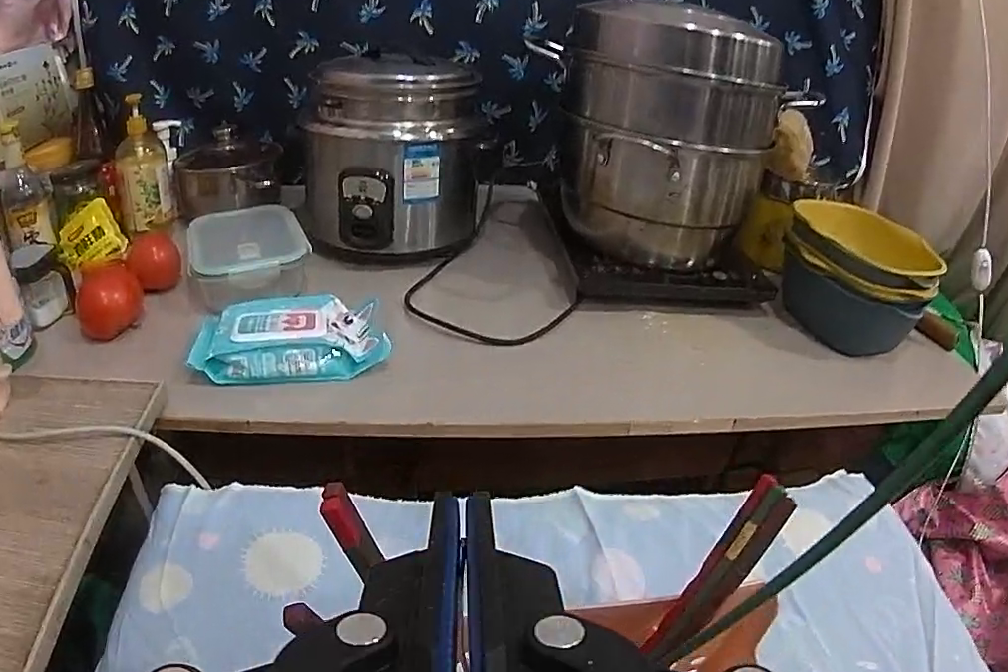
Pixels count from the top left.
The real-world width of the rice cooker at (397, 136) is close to 22.8 cm.
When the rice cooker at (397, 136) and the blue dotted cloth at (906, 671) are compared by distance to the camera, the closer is the blue dotted cloth.
